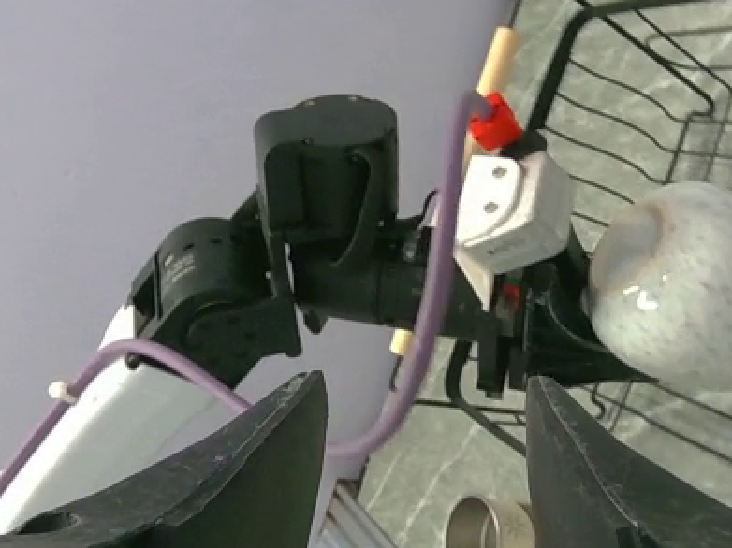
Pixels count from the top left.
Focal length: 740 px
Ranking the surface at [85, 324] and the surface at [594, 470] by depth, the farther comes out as the surface at [85, 324].
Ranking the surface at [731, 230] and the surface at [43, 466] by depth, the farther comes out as the surface at [43, 466].
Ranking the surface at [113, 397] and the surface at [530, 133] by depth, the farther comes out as the surface at [113, 397].
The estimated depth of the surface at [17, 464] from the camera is 18 in.
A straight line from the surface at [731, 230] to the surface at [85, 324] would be 27 in long.
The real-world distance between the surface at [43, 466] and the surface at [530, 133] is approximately 13 in.
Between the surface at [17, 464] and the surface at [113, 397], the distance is 4 in.
